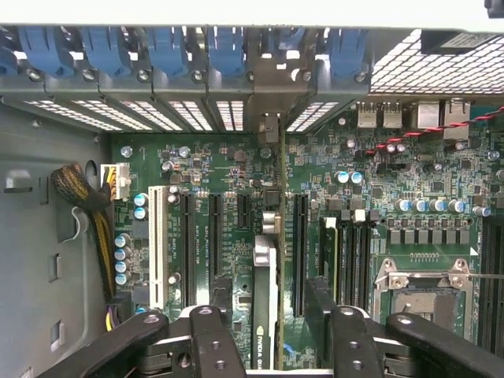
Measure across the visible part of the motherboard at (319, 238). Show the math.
Real size ≈ 27.2 cm
Endpoints: (116, 249), (482, 231)
Apparent size = sqrt((482 - 116)^2 + (249 - 231)^2) = 366 px
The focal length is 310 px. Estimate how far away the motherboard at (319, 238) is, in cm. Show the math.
Depth = focal length * real size / apparent size = 310 * 27.2 / 366 = 23.0 cm
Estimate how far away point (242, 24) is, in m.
0.076
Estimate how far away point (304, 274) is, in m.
0.227
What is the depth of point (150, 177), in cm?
22.5
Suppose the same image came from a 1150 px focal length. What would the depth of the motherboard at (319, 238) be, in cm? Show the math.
Depth = focal length * real size / apparent size = 1150 * 27.2 / 366 = 85.5 cm
